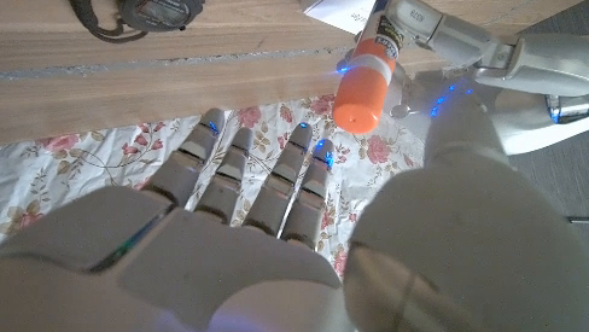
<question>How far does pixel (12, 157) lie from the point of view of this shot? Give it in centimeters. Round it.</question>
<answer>45 centimeters</answer>
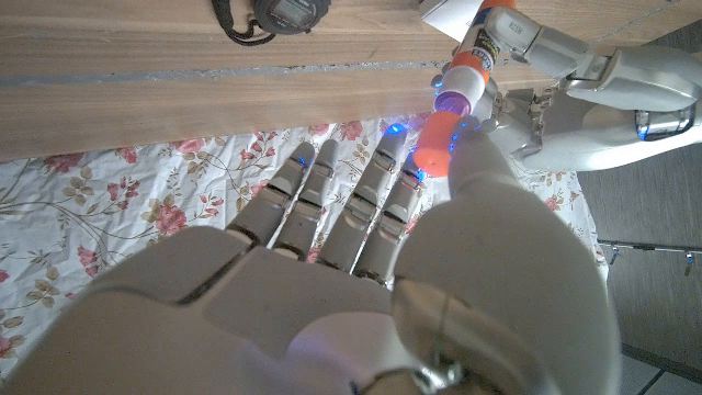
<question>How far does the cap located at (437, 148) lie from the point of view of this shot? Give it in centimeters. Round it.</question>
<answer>12 centimeters</answer>
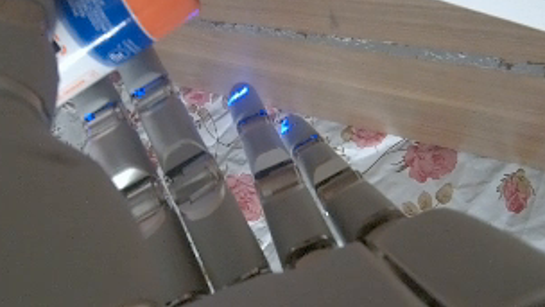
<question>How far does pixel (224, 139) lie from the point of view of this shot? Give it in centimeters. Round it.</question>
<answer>64 centimeters</answer>
